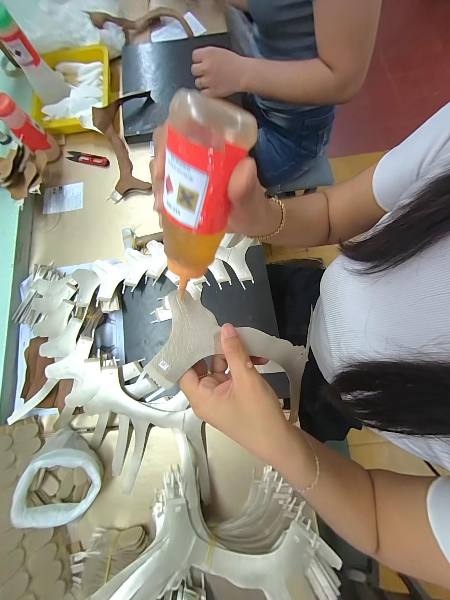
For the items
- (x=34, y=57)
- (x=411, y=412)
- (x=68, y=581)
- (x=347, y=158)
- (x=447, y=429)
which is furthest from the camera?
(x=347, y=158)

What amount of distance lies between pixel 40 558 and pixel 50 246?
1.856ft

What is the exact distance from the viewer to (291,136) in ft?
1.979

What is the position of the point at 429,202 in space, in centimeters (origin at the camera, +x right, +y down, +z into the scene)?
(16.8, -8.0, 17.8)

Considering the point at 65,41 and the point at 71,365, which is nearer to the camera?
the point at 71,365

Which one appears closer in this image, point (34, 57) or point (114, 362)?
point (114, 362)

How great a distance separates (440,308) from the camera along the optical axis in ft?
0.573

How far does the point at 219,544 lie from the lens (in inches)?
12.73

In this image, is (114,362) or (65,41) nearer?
(114,362)

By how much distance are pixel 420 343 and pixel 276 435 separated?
145mm

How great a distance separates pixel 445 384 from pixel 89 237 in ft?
2.067

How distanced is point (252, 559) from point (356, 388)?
30.4 cm

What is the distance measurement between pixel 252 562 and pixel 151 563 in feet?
0.462

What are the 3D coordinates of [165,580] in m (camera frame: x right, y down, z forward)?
(-0.082, 0.385, 0.297)

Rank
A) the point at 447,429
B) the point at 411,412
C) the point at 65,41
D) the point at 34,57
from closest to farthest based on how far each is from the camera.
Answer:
the point at 447,429 < the point at 411,412 < the point at 34,57 < the point at 65,41

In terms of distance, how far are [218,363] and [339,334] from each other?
0.149 m

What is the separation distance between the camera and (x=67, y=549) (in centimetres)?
37.0

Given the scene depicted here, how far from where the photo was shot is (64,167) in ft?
1.793

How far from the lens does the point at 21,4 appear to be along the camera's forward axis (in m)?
0.509

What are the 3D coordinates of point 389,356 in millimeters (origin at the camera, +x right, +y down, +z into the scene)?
(156, 54, 206)

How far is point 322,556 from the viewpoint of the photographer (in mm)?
352

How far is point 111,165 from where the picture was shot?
537 mm

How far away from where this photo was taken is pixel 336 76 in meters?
0.402
